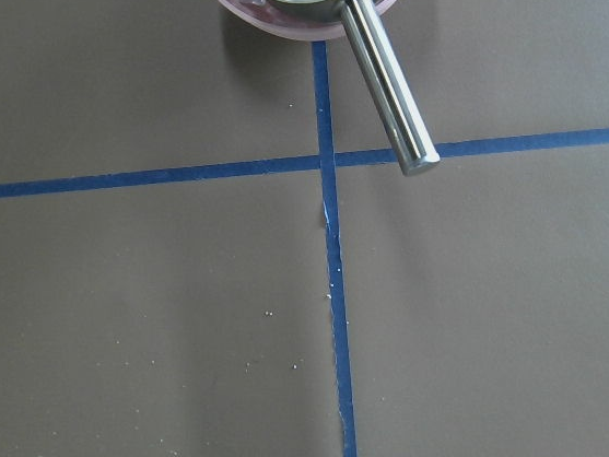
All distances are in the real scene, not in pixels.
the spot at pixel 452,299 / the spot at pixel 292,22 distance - 0.206 m
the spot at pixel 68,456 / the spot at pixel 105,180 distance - 0.206 m
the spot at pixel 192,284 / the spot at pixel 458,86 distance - 0.232 m
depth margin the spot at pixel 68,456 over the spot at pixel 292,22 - 0.104 m
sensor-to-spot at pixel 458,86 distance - 0.340 m
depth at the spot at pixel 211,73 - 0.362 m
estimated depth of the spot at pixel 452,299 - 0.345 m
